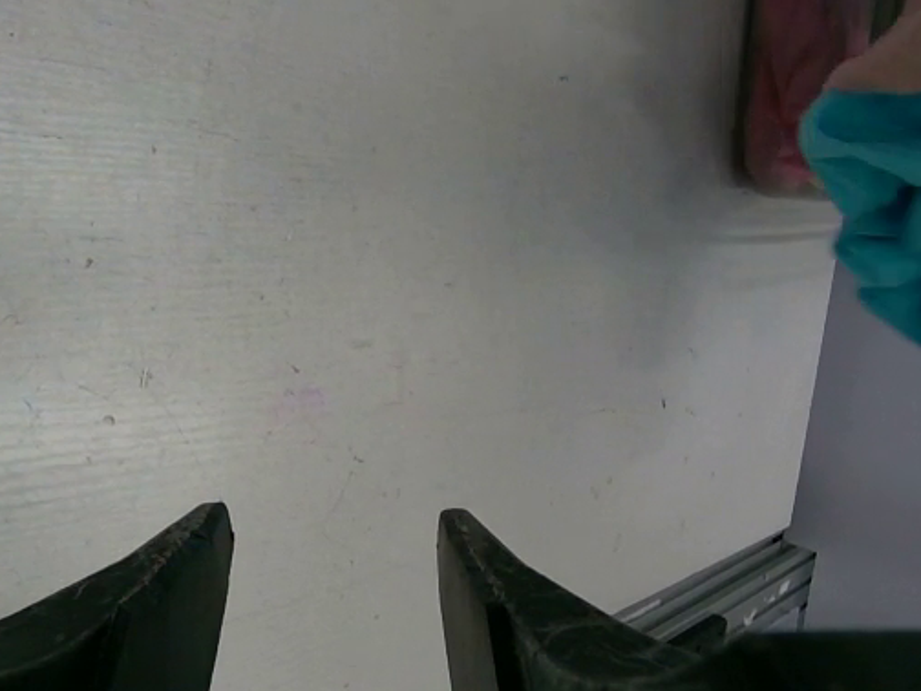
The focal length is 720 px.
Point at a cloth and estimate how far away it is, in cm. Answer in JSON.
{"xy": [879, 150], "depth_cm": 32.0}
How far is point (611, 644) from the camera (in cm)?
7.7
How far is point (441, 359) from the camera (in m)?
0.356
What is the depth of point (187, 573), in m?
0.116
